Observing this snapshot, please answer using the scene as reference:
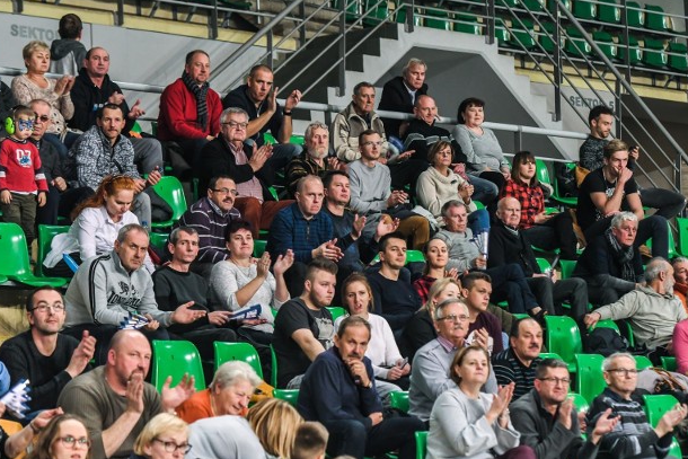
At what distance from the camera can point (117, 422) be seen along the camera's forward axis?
944cm

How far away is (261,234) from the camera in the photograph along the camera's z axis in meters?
14.9

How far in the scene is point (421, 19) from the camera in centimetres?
2245

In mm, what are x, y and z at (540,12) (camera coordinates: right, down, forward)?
(1922, -2115, 22665)

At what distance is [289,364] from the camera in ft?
38.7

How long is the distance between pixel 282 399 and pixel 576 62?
14.0 meters

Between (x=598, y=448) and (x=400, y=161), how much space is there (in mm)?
5200

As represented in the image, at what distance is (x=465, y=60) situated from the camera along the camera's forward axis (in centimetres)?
2034

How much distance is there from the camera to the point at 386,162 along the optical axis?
16542 mm

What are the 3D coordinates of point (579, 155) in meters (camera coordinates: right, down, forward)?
(2.02, -0.64, 19.89)

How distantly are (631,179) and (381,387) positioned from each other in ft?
18.1

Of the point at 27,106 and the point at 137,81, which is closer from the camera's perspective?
the point at 27,106

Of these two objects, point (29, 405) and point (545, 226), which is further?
point (545, 226)

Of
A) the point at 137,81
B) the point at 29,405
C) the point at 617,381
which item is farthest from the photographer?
the point at 137,81

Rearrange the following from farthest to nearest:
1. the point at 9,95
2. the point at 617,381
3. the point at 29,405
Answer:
the point at 9,95
the point at 617,381
the point at 29,405

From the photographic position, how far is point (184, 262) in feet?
40.7

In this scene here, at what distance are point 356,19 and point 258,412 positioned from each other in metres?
10.7

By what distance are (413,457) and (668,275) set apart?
4.64 m

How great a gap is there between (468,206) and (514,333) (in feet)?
11.3

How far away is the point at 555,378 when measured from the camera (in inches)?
451

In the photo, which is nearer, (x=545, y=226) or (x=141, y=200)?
(x=141, y=200)

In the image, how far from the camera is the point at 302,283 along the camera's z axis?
13.2 meters

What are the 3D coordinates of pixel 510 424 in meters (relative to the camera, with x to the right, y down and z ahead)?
(0.79, 0.92, 10.98)
